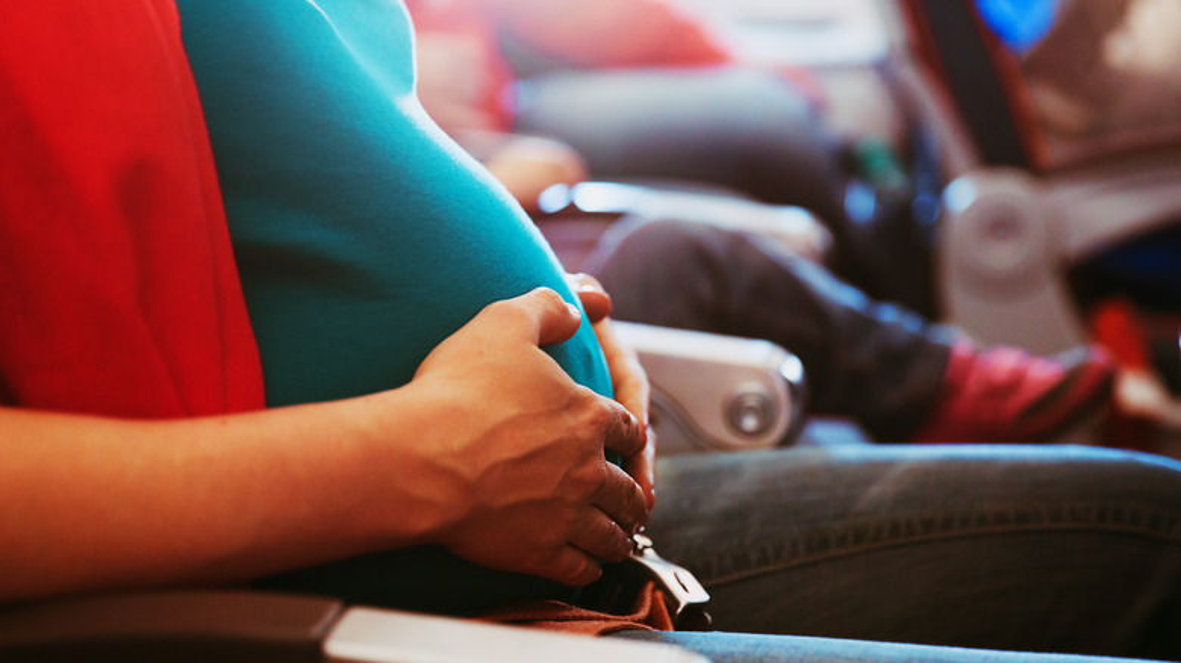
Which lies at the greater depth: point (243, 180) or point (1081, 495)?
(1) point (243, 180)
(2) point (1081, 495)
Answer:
(2)
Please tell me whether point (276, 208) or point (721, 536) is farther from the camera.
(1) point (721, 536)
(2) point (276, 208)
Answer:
(1)
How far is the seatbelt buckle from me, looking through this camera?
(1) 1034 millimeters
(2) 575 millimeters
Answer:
(2)
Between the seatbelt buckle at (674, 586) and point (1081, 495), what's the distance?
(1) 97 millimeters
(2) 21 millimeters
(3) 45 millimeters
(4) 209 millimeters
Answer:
(4)
